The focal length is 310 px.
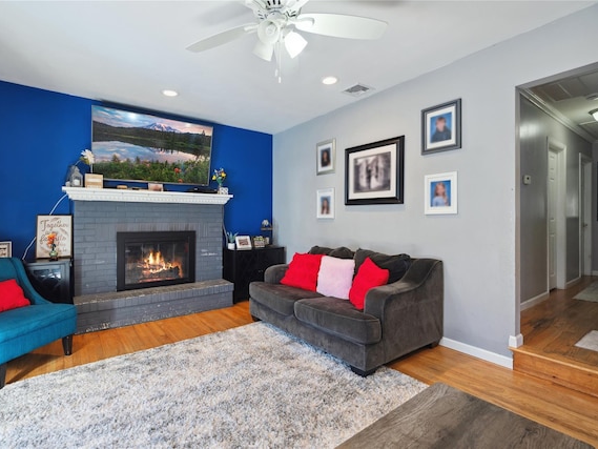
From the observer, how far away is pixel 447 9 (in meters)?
2.20

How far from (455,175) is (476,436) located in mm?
2273

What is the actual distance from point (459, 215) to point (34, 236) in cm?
447

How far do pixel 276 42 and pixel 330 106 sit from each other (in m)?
1.99

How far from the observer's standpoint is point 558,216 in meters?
4.64

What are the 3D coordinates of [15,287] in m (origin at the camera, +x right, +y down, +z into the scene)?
(-2.51, 0.56, 2.63)

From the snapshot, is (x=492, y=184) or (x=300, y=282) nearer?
(x=492, y=184)

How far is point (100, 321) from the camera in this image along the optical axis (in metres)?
3.34

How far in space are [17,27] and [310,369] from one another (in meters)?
3.47

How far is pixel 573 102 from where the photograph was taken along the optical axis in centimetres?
386

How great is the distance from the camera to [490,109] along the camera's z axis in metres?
2.74

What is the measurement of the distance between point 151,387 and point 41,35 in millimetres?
2834

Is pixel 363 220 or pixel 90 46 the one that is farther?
pixel 363 220

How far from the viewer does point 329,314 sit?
2.61 meters

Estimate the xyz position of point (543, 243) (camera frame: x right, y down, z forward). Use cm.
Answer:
(313, 24, 414)

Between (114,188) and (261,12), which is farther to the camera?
(114,188)

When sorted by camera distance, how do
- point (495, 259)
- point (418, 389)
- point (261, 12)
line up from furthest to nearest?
point (495, 259) > point (418, 389) > point (261, 12)

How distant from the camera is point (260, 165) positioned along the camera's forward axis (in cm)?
527

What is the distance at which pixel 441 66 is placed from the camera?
9.94ft

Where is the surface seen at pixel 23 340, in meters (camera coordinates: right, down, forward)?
(-2.08, 0.87, 2.25)

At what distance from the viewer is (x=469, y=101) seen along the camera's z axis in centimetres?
287

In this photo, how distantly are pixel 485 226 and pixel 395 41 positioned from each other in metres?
1.73

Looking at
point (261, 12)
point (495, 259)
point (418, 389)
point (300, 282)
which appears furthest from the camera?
point (300, 282)
